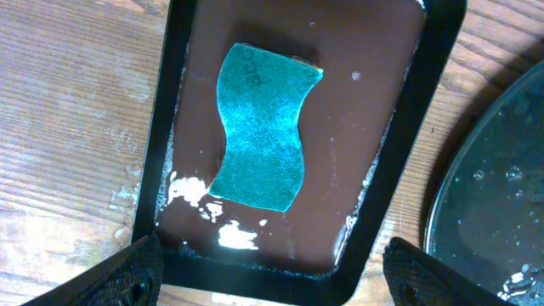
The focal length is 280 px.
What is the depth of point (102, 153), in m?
0.23
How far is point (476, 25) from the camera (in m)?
0.23
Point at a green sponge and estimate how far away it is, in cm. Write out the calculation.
Position in the image: (258, 127)
Edge pixels: (246, 205), (274, 52)
Span in pixels = √((274 − 246)² + (205 − 52)²) = 156 px
Real span ≈ 11.5 cm
Depth = focal length × real span / span in pixels = 280 × 11.5 / 156 = 20.6 cm
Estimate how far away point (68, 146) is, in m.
0.23
